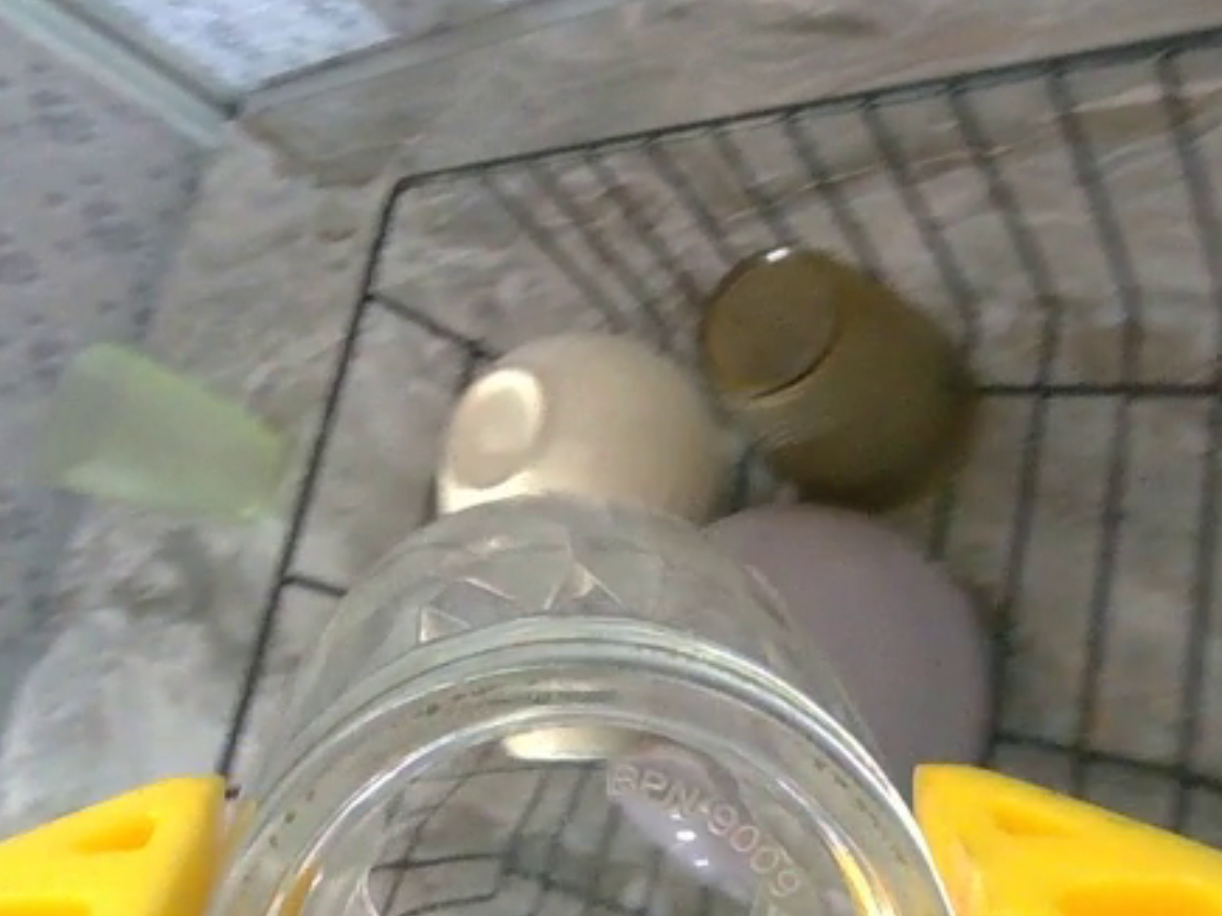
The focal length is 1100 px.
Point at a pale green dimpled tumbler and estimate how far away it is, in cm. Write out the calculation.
Location: (136, 434)
Endpoints: (50, 403), (280, 480)
Span in pixels = √((280 - 50)² + (480 - 403)²) = 243 px
True span ≈ 12.8 cm
Depth = focal length · true span / span in pixels = 1100 · 12.8 / 243 = 57.9 cm
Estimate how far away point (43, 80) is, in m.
0.80
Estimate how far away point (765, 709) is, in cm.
8.5
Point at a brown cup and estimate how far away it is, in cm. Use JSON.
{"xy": [846, 383], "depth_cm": 31.0}
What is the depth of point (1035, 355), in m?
0.37
